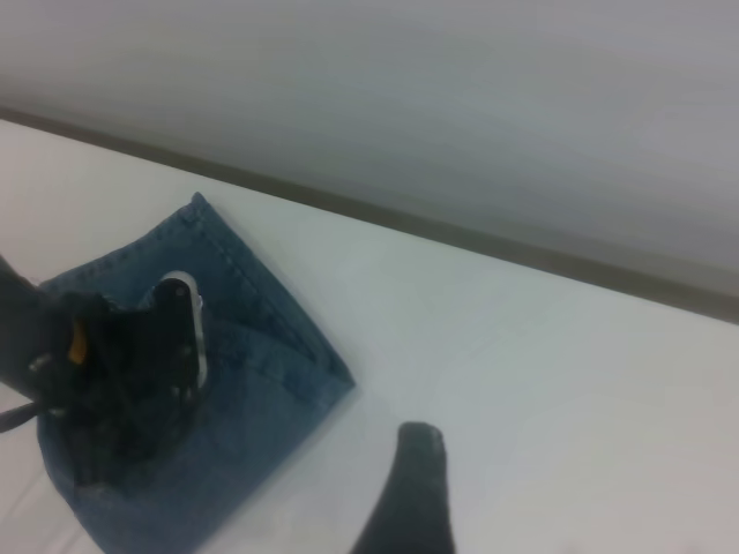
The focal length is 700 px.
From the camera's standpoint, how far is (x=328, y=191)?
78.3 cm

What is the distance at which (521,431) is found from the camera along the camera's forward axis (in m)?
0.55

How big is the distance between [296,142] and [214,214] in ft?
0.36

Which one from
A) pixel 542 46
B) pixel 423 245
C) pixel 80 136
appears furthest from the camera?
pixel 80 136

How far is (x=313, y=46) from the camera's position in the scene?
22.94 inches

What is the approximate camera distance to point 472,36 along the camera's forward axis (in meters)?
0.51

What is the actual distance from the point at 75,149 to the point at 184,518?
1.405ft

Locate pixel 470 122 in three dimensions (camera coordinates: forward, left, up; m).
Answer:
(0.593, -0.091, 0.136)

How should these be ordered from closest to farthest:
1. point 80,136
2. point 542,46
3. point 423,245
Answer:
point 542,46
point 423,245
point 80,136

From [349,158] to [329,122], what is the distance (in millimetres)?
52

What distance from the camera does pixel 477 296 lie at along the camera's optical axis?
0.62 m

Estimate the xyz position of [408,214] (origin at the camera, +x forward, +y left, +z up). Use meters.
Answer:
(0.762, -0.050, 0.077)

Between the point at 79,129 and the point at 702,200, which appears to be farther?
the point at 79,129

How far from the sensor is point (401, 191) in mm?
724

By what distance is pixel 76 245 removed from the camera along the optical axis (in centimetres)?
71.8

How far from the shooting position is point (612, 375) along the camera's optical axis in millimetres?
559

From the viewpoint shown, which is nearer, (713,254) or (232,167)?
(713,254)

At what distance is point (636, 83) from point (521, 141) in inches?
4.58

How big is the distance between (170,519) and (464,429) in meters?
0.25

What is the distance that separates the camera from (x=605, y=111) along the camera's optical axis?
52.3 centimetres

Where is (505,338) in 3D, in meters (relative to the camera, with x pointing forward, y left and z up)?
(0.591, -0.120, -0.046)

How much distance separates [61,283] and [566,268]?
500mm
